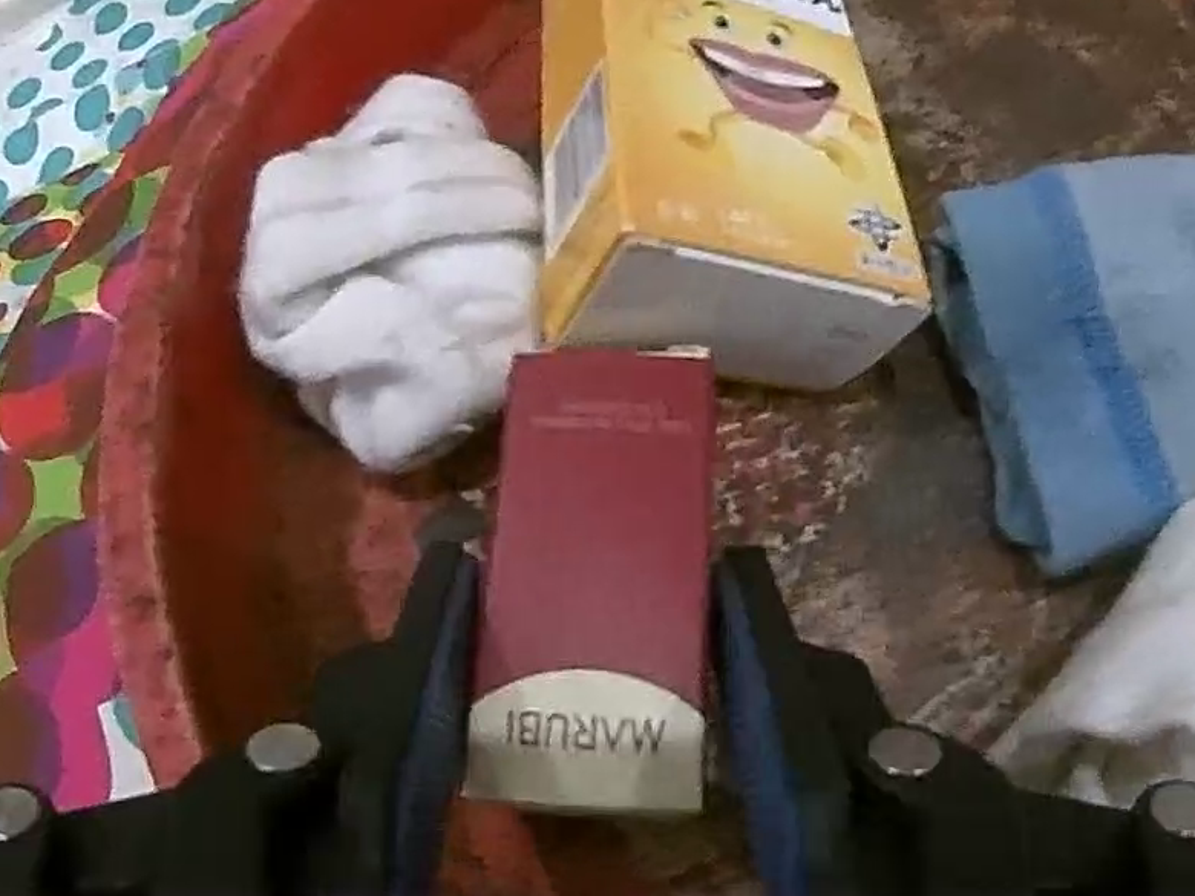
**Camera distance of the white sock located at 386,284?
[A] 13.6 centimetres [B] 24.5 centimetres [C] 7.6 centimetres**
[A] 13.6 centimetres

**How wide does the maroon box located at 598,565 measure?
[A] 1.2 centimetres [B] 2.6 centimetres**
[B] 2.6 centimetres

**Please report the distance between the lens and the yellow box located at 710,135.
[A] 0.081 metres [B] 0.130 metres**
[B] 0.130 metres

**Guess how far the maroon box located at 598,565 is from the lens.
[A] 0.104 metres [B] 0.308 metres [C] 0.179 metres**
[A] 0.104 metres

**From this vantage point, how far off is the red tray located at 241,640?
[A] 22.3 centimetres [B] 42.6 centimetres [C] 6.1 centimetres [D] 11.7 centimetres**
[D] 11.7 centimetres

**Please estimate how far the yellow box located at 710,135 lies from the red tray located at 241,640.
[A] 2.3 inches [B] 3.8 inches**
[B] 3.8 inches

